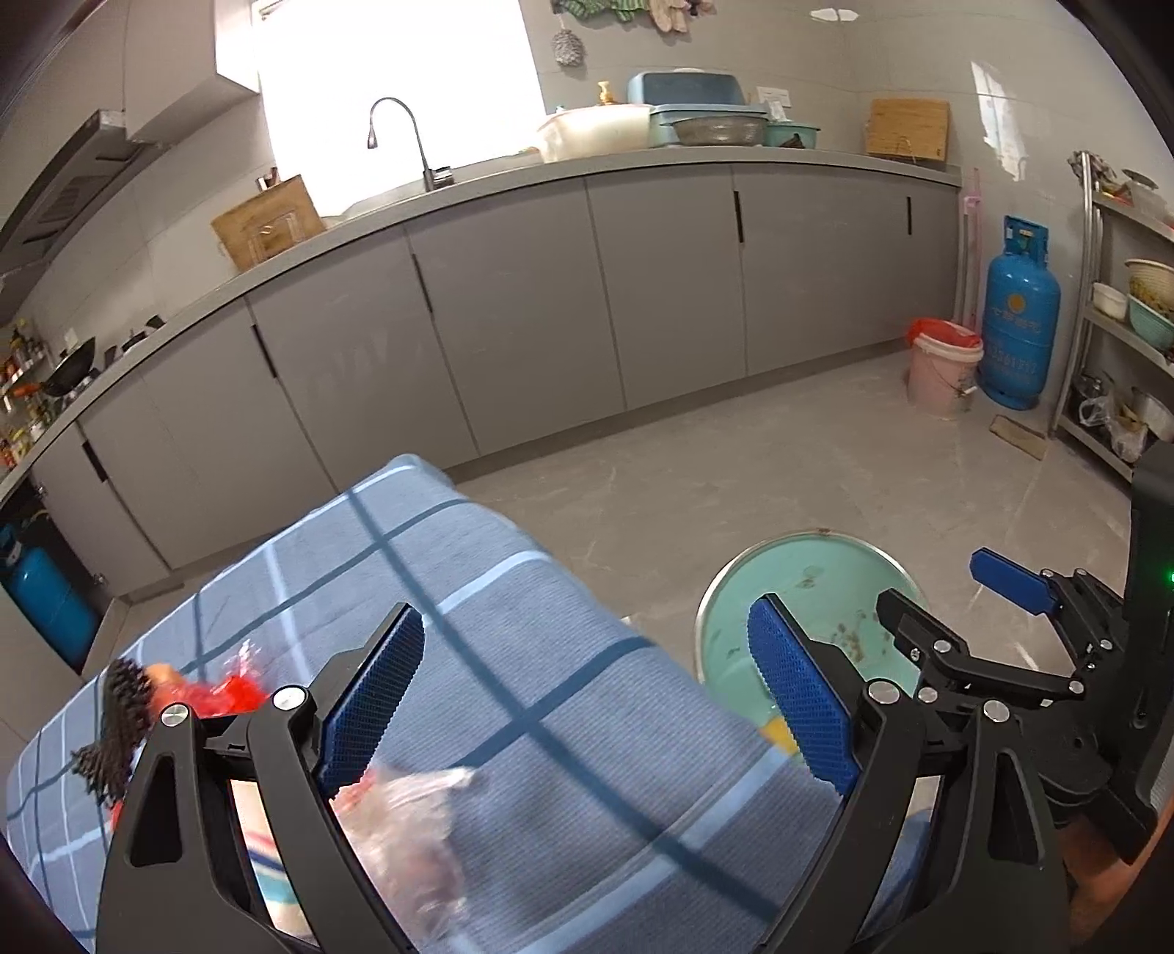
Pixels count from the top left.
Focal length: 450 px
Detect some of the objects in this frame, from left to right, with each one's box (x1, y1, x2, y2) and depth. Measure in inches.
wooden cutting board: [211, 175, 326, 272]; 39.3 in
black faucet: [367, 96, 454, 192]; 44.8 in
white plastic basin: [536, 104, 651, 162]; 32.3 in
metal bowl: [672, 114, 767, 146]; 36.8 in
green round basin: [695, 530, 925, 728]; 15.8 in
red plastic bag: [905, 318, 981, 348]; 40.4 in
pink trash bucket: [906, 318, 983, 419]; 37.3 in

